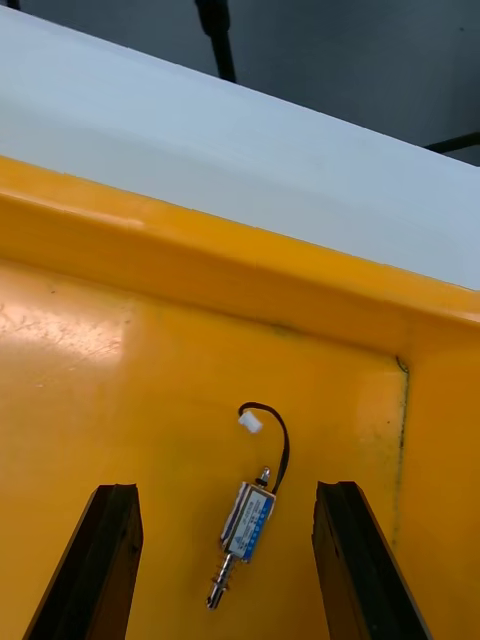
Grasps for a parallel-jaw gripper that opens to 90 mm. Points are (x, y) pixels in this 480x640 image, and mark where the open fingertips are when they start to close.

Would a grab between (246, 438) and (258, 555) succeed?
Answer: No

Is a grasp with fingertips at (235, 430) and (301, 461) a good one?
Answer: No

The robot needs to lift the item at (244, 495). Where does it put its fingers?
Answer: [[208, 500], [278, 532]]

